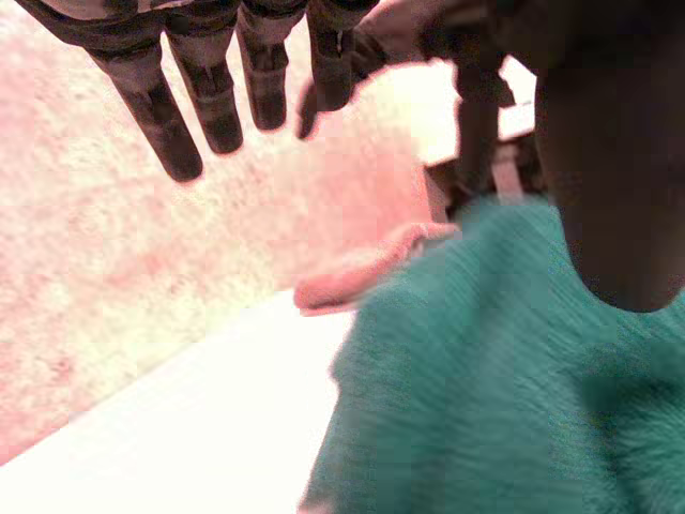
- Report the point-to-point distance between the spot at column 73, row 87 and the spot at column 30, row 364. In inches, please.
= 16.7
- Please give distance of the spot at column 260, row 192 from the spot at column 180, row 354. In inches, please.
= 15.7
- Give me the range from the camera to the spot at column 260, row 192. In inches, please.
= 37.0
- Which object, the spot at column 255, row 305 or the spot at column 73, row 87, has more distance to the camera?
= spot at column 255, row 305
- Would the spot at column 30, row 364 be farther from the viewpoint than the spot at column 346, row 178? Return a boolean.
= false
- Is the spot at column 16, row 156 located more distant from the camera compared to the spot at column 180, row 354? Return a boolean.
= false
- need distance the spot at column 346, row 178 to the spot at column 16, row 156
In inches, please.
= 31.8
